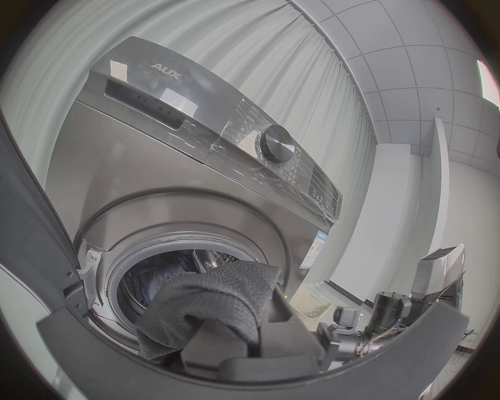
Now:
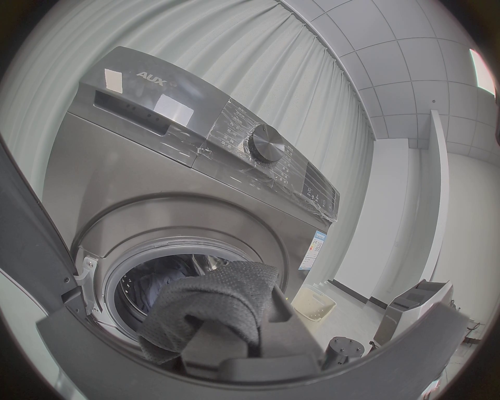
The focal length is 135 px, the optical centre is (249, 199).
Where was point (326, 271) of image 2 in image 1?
[322, 272]
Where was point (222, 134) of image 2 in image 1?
[235, 132]
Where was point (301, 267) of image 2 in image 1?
[301, 266]
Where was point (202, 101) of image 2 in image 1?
[216, 97]
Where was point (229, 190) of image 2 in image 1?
[239, 187]
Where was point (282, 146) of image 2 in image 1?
[292, 147]
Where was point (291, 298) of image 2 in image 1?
[289, 298]
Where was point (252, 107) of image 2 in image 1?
[258, 106]
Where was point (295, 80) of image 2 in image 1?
[302, 80]
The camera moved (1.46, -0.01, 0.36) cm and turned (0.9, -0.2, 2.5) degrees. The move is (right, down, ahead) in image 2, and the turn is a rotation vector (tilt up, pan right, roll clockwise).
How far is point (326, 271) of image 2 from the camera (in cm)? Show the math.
In image 1: (322, 272)
Lens distortion: too large to triangulate
Depth by eye ≈ 161.9 cm
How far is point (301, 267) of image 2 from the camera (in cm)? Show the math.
In image 1: (301, 266)
Lens distortion: too large to triangulate
Depth by eye ≈ 31.3 cm
